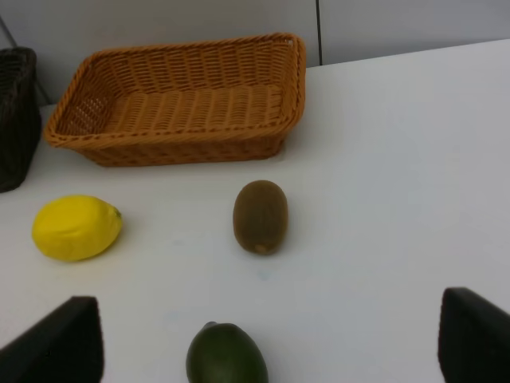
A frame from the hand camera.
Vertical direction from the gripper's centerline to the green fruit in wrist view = down
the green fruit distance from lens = 34.4 centimeters
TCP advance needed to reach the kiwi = 30.3 centimeters
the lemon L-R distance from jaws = left 16.9 centimeters
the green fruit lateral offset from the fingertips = left 2.2 centimeters
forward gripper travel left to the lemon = 30.6 centimeters
